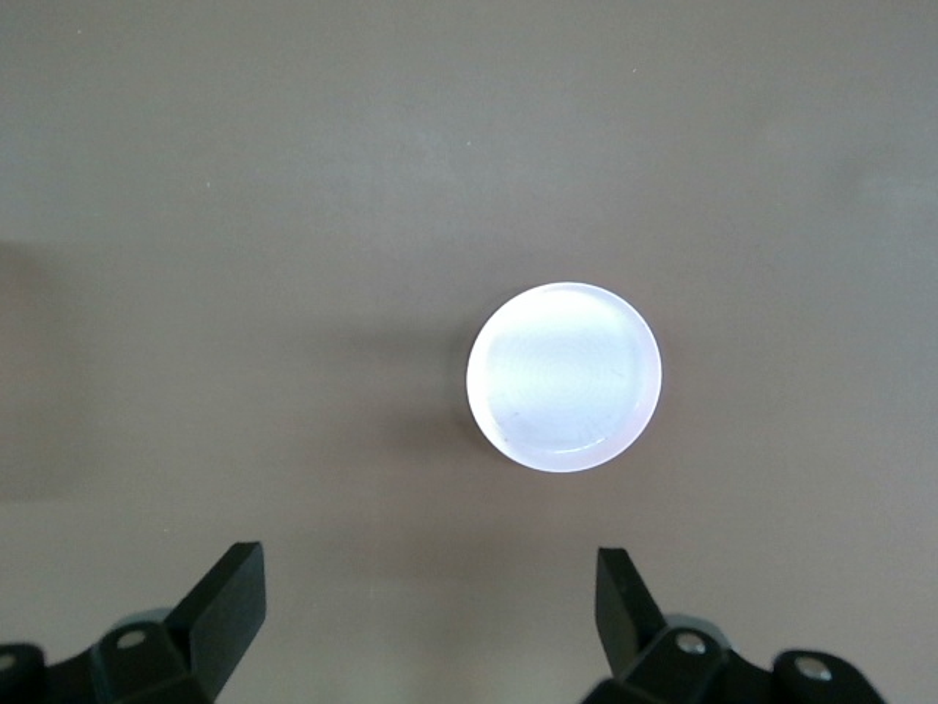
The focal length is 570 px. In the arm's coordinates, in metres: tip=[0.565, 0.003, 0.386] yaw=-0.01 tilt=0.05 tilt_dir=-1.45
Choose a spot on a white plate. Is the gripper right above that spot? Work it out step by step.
White plate: at (564, 360)
Spot straight below the gripper: (454, 349)
Gap right in the image ≈ 0.106 m
Gap up in the image ≈ -0.012 m
Image right, in the arm's axes = (cos(yaw), sin(yaw)) = (cos(-0.01), sin(-0.01)) = (1.000, -0.010)
Image up, in the arm's axes = (-sin(yaw), cos(yaw)) = (0.010, 1.000)
Move = gap right × image right + gap up × image up = 0.106 × (1.000, -0.010) + (-0.012) × (0.010, 1.000) = (0.106, -0.013) m
Target = tip + move = (0.565, 0.003) + (0.106, -0.013) = (0.671, -0.010) m
Distance to move = √(0.106² + (-0.013)²) = 0.107 m
Lined up (within 0.02 m)? 0.107 ≥ 0.02, so no
